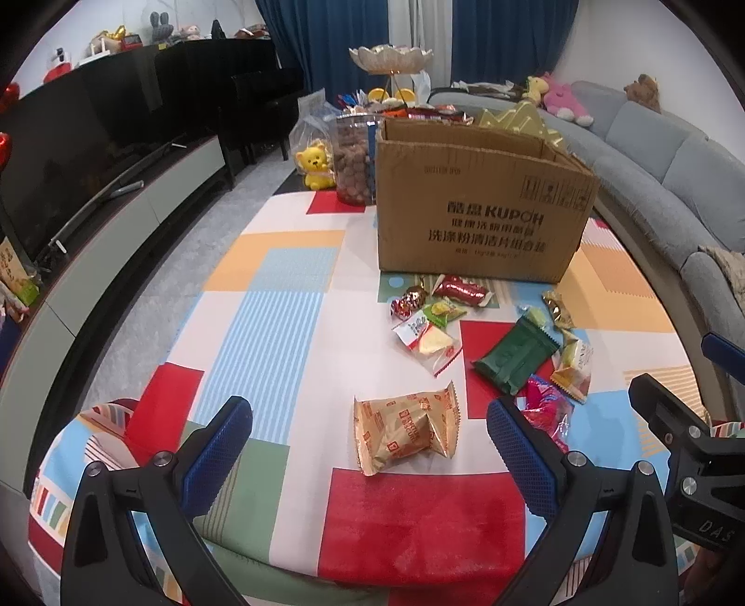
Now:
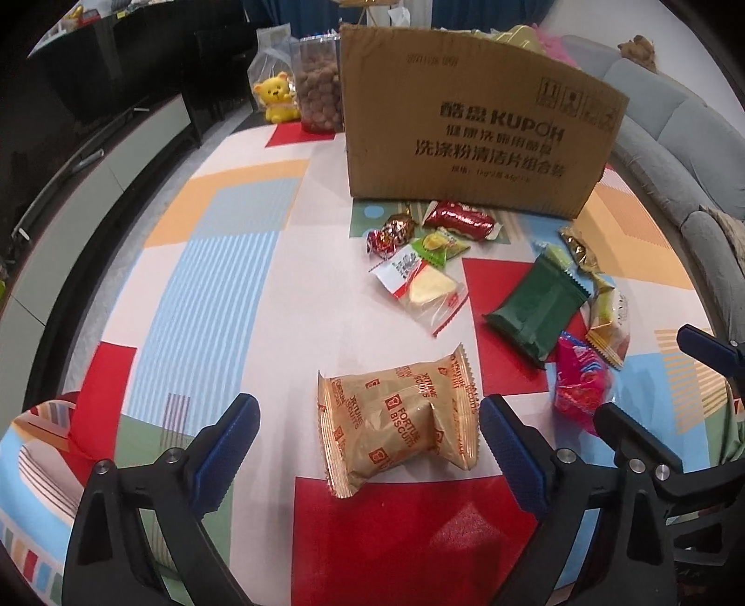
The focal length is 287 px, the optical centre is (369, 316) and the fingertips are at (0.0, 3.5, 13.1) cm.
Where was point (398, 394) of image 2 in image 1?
[407, 409]
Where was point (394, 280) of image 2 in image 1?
[408, 337]
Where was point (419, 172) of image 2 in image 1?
[431, 253]
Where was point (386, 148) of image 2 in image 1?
[407, 236]
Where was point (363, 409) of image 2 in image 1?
[384, 419]
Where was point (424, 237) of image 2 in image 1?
[433, 304]
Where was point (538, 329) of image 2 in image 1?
[511, 373]
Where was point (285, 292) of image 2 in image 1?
[329, 340]
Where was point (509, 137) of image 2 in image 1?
[499, 225]
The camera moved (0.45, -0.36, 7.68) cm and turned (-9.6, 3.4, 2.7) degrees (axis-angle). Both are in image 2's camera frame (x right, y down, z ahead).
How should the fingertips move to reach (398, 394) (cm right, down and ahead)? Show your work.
Same point in image 1: (407, 409)
Lens distortion: too large to triangulate
Depth ≈ 12.0 cm
Right of the camera = (x − centre x) × depth ÷ focal length = (398 − 369) × 12.0 ÷ 287 = 1.2 cm
Down from the camera = (y − centre y) × depth ÷ focal length = (394 − 316) × 12.0 ÷ 287 = 3.3 cm
From the fingertips = (right, down, depth) − fingertips = (1.2, 3.3, 12.0) − (0.0, 3.5, 13.1) = (1.2, -0.2, -1.1) cm
Between the fingers? yes
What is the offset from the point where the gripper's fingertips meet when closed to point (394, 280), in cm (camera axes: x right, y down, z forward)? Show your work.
Same point in image 1: (408, 337)
Lens distortion: small
With the camera's turn undone = (408, 337) rotated by (9.6, -3.4, -2.7) degrees = (391, 287)
Parallax in y = 287 − 280 = 7 px, too small to triangulate
Depth ≈ 17.9 cm
Right of the camera = (x − centre x) × depth ÷ focal length = (394 − 369) × 17.9 ÷ 287 = 1.6 cm
Down from the camera = (y − centre y) × depth ÷ focal length = (280 − 316) × 17.9 ÷ 287 = -2.2 cm
From the fingertips = (right, down, depth) − fingertips = (1.6, -2.2, 17.9) − (0.0, 3.5, 13.1) = (1.6, -5.7, 4.8) cm
Between the fingers? no
